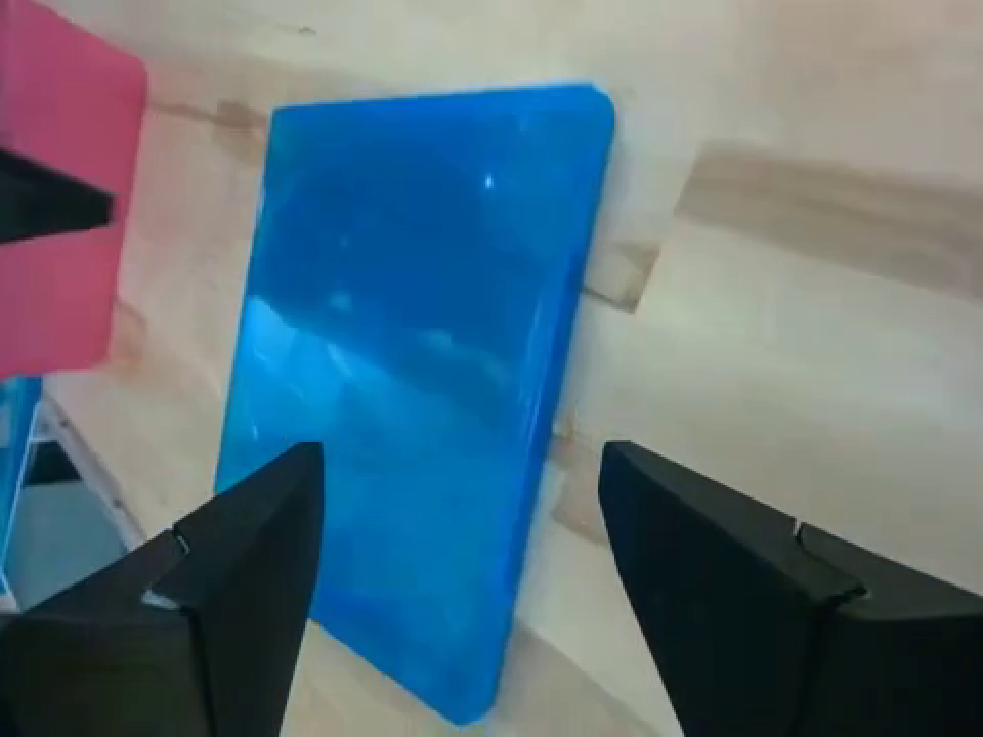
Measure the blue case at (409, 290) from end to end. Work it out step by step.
Real size ≈ 17.9 cm
Edges: (340, 639), (448, 97)
Size in the image = √((448 − 340)² + (639 − 97)²) = 553 px
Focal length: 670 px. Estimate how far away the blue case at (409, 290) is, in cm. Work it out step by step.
Distance = focal length × real size / size in the image = 670 × 17.9 / 553 = 21.7 cm
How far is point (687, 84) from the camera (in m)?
0.16
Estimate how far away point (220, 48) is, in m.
0.30
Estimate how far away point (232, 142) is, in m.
0.29
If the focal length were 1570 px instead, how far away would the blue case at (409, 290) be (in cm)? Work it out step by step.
Distance = focal length × real size / size in the image = 1570 × 17.9 / 553 = 50.8 cm
